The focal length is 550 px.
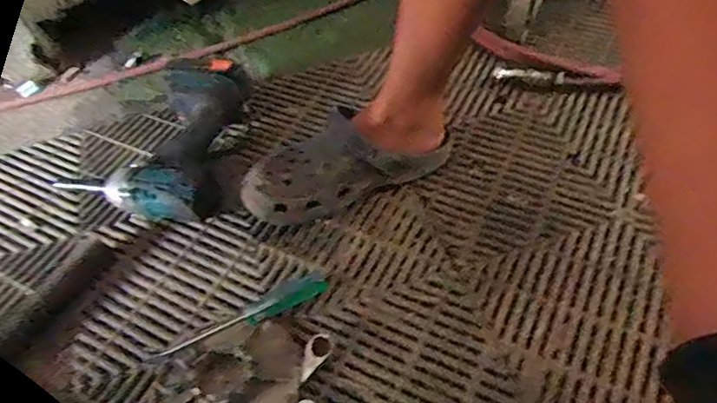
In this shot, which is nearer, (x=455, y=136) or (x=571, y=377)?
(x=571, y=377)

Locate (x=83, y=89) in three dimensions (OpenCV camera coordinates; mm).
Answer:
(-405, -166, 804)

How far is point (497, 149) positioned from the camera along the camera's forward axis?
68.6 cm

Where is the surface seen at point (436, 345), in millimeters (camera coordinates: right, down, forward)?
(76, 140, 531)

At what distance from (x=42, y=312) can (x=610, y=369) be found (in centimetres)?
55.6

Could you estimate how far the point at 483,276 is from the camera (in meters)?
0.573

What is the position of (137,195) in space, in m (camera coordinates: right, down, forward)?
(-0.242, -0.006, 0.597)

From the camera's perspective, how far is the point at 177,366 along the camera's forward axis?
51.8cm

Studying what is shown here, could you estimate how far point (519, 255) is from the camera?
0.583m

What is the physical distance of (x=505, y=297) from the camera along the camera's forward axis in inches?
21.86

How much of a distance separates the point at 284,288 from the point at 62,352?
0.739ft

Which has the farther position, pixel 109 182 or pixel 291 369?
pixel 109 182

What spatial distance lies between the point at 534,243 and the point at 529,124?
187mm

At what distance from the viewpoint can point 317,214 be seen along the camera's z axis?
60.8cm

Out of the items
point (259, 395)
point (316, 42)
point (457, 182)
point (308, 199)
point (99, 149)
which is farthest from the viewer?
point (316, 42)

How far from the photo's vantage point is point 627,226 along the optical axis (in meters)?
0.596

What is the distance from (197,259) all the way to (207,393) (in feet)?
0.538

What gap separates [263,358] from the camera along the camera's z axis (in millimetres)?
515

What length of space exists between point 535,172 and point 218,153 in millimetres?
399

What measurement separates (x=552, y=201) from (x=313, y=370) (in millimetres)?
330

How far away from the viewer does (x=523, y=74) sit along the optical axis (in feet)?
2.405

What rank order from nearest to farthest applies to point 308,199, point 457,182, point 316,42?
1. point 308,199
2. point 457,182
3. point 316,42
